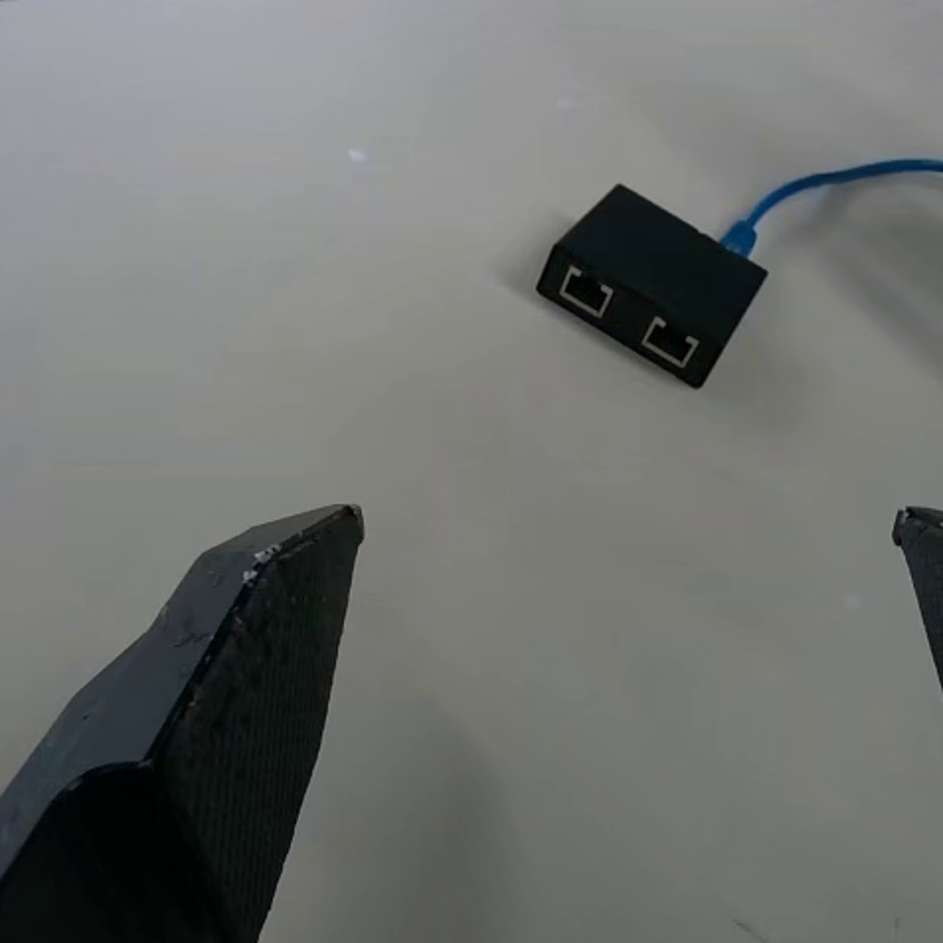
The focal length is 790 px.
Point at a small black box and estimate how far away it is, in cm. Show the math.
Pixel: (633, 271)
Edges: (570, 232), (733, 330)
Size in the image = √((733 − 570)² + (330 − 232)²) = 190 px
Real size ≈ 5.0 cm
Distance = focal length × real size ÷ size in the image = 790 × 5.0 ÷ 190 = 20.8 cm
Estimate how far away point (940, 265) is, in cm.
27.6
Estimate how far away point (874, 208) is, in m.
0.283
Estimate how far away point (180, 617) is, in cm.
6.7
